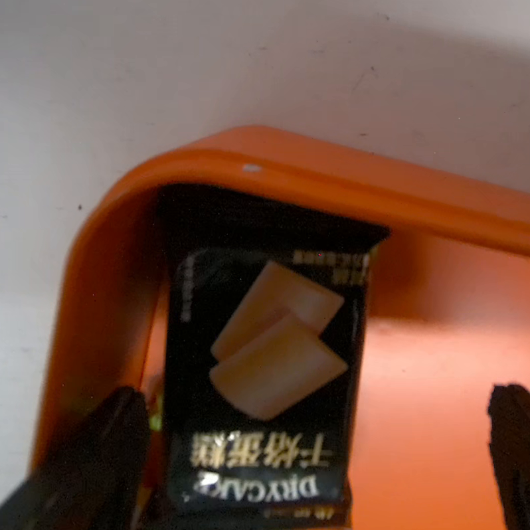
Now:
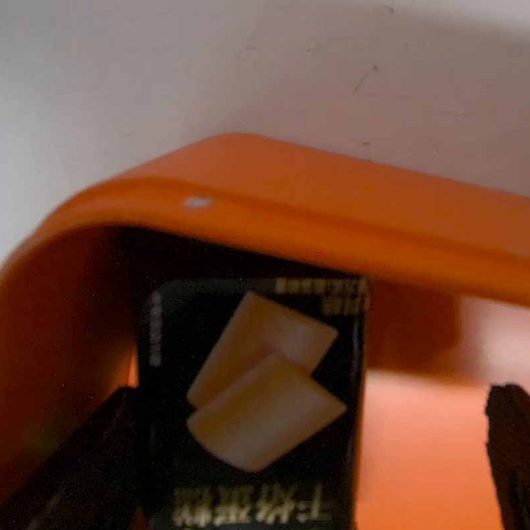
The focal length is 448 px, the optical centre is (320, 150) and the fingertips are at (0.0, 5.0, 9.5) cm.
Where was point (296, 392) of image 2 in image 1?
[305, 351]
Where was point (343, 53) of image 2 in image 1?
[344, 55]
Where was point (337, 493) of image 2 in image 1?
[336, 442]
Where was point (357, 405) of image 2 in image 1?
[357, 364]
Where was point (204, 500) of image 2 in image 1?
[219, 445]
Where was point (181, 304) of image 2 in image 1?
[210, 269]
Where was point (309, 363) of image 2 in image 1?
[318, 326]
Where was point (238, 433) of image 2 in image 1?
[253, 385]
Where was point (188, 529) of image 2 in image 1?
[203, 470]
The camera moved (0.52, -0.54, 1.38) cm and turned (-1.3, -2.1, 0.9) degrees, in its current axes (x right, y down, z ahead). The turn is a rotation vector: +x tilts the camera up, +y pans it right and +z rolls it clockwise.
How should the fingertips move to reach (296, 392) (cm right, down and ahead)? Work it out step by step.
Same point in image 1: (305, 351)
Lens distortion: small
With the camera's turn undone = (305, 351) rotated by (1.3, 2.1, -0.9) degrees = (325, 339)
Disparity in y = 339 - 392 = -53 px
Pixels from centre = 339 - 150 = 189 px
Depth = (focal length * move down - pixels from centre * move ahead) / disparity = (448 * (-0.54) - 189 * 1.38) / (-53) = (-241.92 - 260.82) / (-53) = -502.74 / (-53) = 9.5 cm
Right of the camera: about -0.5 cm
Down from the camera: about 4.8 cm
Offset = (right, down, depth) - fingertips = (-0.5, 4.8, 9.5) - (0.0, 5.0, 9.5) = (-0.5, -0.2, 0.0) cm
Would closing now pinch that exact spot? yes
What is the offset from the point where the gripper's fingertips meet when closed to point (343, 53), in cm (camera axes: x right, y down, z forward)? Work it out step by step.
Same point in image 1: (344, 55)
Lens distortion: small
With the camera's turn undone = (344, 55) rotated by (1.3, 2.1, -0.9) degrees = (359, 44)
Disparity in x = 359 - 343 = 16 px
Pixels from centre = 359 - 320 = 39 px
Depth = (focal length * move right - pixels from centre * move ahead) / disparity = (448 * 0.52 - 39 * 1.38) / 16 = (232.96 - 53.82) / 16 = 179.14 / 16 = 11.2 cm
Right of the camera = (x - centre x) * depth / focal length = (343 - 320) * 11.2 / 448 = 0.6 cm
Down from the camera = (y - centre y) * depth / focal length = (53 - 150) * 11.2 / 448 = -2.4 cm
Offset = (right, down, depth) - fingertips = (0.6, -2.4, 11.2) - (0.0, 5.0, 9.5) = (0.6, -7.4, 1.7) cm
Would closing now pinch that exact spot? no
